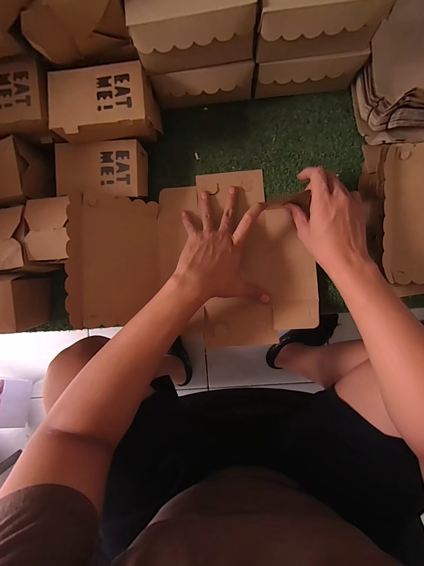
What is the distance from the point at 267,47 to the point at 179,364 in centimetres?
73.9

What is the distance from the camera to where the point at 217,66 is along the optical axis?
1.314 feet

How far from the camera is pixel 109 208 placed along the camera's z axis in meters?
0.425

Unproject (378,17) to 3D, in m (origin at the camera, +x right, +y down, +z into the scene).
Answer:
(0.218, -0.346, 0.341)

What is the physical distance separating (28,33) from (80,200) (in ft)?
0.695

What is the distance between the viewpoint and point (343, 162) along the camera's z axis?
45.9 centimetres

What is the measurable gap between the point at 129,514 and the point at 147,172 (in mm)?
588

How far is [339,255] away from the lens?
36.2 cm

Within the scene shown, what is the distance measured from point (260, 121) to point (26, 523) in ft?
1.994

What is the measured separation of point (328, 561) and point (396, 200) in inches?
18.28

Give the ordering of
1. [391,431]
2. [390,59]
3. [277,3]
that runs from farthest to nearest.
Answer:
[390,59], [391,431], [277,3]

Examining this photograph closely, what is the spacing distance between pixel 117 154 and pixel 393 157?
437 mm

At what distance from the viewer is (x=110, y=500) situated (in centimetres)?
43.6

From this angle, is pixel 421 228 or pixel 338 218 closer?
pixel 338 218

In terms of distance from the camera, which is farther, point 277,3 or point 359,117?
point 359,117

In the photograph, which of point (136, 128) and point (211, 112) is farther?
point (211, 112)

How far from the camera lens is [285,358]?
0.751m

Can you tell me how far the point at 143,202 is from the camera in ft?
1.477

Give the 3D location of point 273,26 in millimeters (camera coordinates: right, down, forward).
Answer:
(80, -330, 336)

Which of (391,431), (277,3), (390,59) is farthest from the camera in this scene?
(390,59)

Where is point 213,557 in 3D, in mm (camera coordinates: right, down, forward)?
(1, 226, 215)

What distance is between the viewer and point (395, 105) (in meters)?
0.402

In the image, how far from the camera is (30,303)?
452 mm
